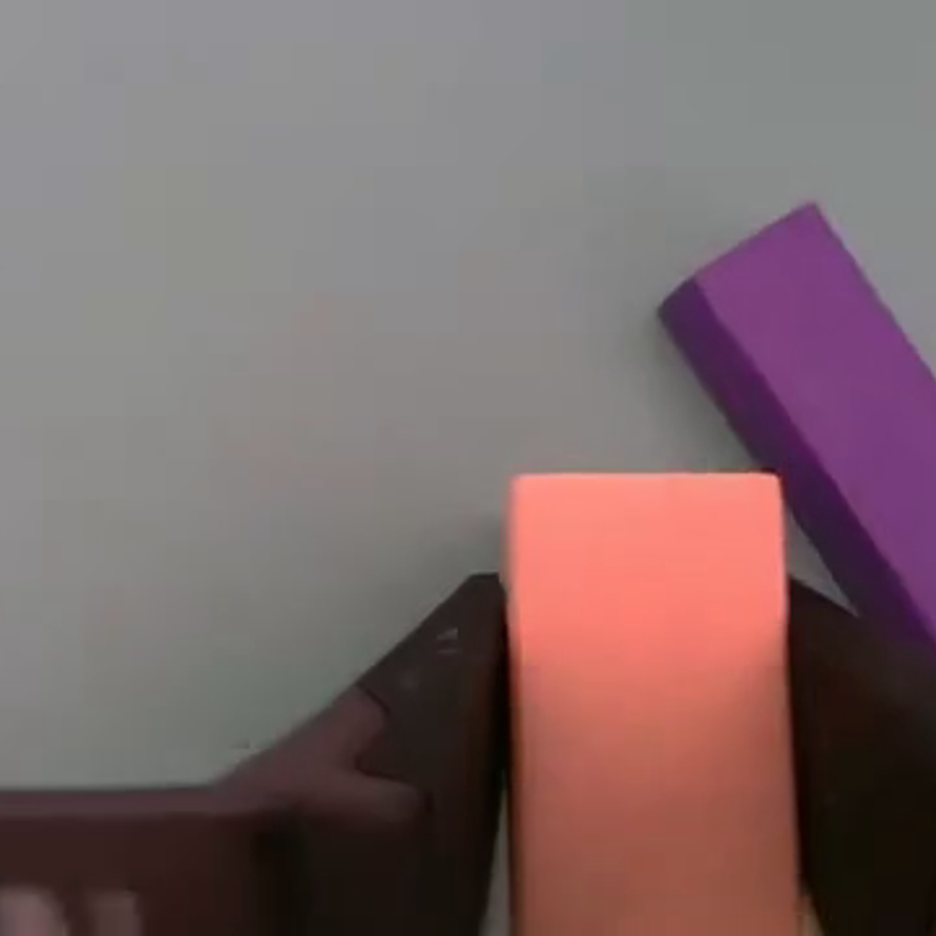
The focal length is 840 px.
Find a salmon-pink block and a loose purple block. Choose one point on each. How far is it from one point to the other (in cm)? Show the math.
Salmon-pink block: at (646, 682), depth ≈ 8.7 cm
Loose purple block: at (877, 490), depth ≈ 11.1 cm
Offset in the image plane ≈ 3.9 cm
Depth offset = 11.1 − 8.7 = 2.4 cm
Straight-line distance = √(offset in the image plane² + depth offset²) = √(3.9² + 2.4²) = 4.6 cm
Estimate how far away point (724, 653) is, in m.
0.088
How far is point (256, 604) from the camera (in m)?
0.102
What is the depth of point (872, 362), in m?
0.115
